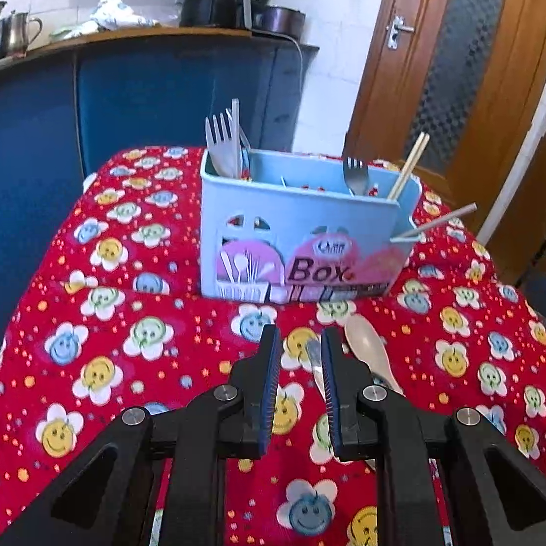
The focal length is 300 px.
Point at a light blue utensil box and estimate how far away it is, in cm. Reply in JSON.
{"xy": [305, 234], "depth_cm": 22.0}
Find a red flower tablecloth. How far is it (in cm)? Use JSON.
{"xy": [113, 313], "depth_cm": 21.1}
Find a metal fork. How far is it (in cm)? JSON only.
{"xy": [356, 175], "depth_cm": 26.5}
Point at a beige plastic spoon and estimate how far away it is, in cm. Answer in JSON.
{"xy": [367, 347], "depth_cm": 23.0}
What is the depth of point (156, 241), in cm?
28.4
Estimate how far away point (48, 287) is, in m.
0.203
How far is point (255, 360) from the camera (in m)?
0.096
